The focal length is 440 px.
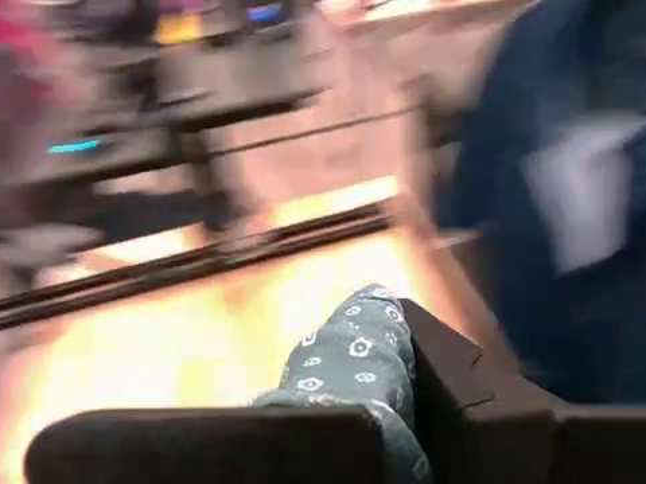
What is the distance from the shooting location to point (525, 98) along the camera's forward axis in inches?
18.96

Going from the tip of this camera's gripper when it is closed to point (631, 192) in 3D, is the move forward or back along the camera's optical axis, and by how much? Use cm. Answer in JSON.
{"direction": "forward", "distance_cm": 26.1}

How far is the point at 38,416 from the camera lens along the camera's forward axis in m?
0.706

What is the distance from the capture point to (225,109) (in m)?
1.029

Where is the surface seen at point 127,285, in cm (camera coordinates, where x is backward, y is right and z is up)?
(-88.8, -38.8, -8.7)

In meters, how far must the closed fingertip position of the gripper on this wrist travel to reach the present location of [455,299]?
0.692

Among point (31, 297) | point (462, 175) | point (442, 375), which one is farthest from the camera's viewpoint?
point (31, 297)

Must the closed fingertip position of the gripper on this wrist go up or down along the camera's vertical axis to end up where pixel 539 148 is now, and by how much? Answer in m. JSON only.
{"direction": "up", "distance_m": 0.122}

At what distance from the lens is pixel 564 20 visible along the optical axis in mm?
432

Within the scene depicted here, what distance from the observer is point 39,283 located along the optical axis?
925 millimetres

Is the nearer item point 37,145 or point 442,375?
point 442,375

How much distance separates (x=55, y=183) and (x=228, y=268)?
521mm

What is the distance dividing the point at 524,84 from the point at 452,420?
0.517 metres

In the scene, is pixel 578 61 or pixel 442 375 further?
pixel 578 61

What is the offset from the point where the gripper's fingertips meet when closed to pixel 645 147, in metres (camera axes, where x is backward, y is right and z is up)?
(-0.248, 0.262, 0.101)

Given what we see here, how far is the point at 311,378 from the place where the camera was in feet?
0.214

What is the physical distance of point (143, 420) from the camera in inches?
1.38

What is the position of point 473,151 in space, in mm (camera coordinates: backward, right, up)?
(-589, 208, 126)

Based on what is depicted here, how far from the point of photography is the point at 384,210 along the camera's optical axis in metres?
0.957

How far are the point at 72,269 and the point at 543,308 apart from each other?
0.903m

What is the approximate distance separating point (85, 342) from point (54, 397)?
0.358 ft

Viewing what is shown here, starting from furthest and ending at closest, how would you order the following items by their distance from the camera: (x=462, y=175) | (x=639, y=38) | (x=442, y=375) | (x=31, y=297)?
1. (x=31, y=297)
2. (x=462, y=175)
3. (x=639, y=38)
4. (x=442, y=375)

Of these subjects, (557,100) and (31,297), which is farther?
(31,297)

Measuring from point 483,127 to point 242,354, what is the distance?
1.694ft

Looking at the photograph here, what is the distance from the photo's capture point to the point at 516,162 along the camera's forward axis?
0.507 m

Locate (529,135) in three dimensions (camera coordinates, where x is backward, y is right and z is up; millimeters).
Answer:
(-480, 236, 122)

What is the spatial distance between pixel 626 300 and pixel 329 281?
0.520 m
